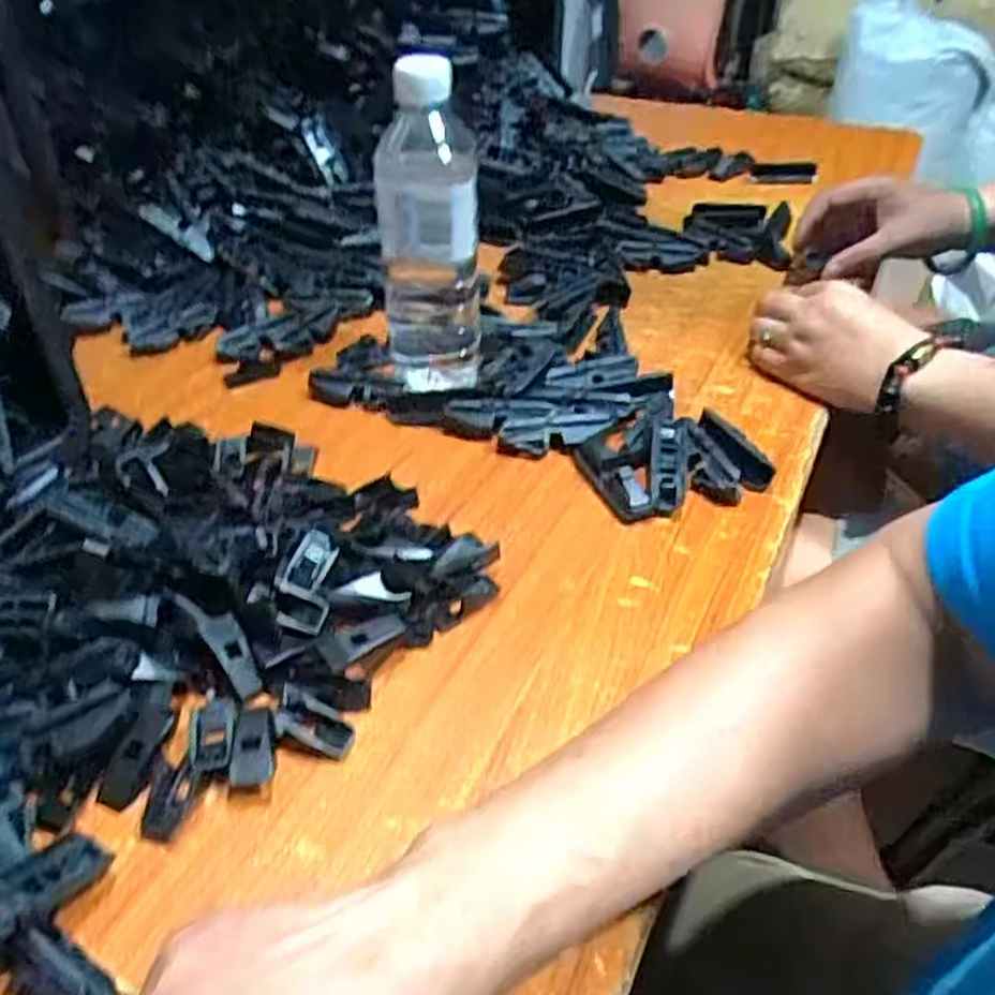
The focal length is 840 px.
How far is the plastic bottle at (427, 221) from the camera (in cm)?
55.0
